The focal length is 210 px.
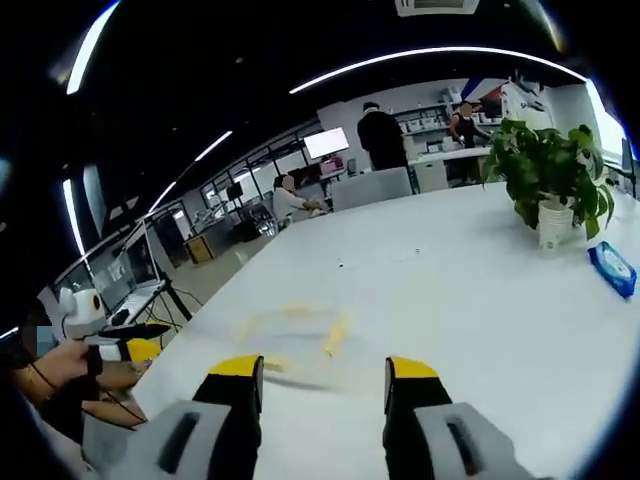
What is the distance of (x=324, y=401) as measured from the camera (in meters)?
0.239

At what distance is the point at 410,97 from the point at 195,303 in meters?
5.010

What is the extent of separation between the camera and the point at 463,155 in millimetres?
1979

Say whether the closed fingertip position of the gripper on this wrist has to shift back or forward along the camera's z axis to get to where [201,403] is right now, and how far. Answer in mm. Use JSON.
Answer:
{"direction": "back", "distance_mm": 72}

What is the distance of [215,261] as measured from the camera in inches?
149.39

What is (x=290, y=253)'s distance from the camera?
2.676 ft

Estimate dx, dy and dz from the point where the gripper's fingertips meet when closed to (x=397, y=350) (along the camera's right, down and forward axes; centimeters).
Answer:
(10.3, 8.7, 14.9)

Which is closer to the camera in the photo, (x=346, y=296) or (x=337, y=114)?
(x=346, y=296)

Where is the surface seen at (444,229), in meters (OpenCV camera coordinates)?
(0.366, -0.077, 0.545)

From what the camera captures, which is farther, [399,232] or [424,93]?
[424,93]

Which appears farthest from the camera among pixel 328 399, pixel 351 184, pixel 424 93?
pixel 424 93

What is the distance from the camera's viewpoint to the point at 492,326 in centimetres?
22.6

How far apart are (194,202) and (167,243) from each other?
1400 millimetres

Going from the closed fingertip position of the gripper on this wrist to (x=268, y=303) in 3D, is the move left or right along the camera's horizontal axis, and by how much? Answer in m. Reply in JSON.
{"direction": "left", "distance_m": 0.150}

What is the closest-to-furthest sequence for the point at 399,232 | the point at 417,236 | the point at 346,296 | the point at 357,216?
1. the point at 346,296
2. the point at 417,236
3. the point at 399,232
4. the point at 357,216

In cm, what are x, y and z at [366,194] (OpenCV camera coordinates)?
(23.7, -31.9, 105.3)

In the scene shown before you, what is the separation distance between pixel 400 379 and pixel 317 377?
0.250 metres

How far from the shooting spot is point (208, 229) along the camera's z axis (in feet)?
12.984

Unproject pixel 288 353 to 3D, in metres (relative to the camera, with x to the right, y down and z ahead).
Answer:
(-0.060, 0.179, 0.350)

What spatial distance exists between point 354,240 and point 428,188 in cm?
207.0

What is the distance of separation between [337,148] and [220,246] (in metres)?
3.176

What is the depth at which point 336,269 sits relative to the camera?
0.572 metres

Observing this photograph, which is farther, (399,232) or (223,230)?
(223,230)

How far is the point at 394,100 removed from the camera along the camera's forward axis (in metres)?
3.074

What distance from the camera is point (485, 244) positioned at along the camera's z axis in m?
0.399

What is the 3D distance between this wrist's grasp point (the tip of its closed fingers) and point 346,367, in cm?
19.4

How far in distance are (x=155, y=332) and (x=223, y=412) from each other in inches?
12.82
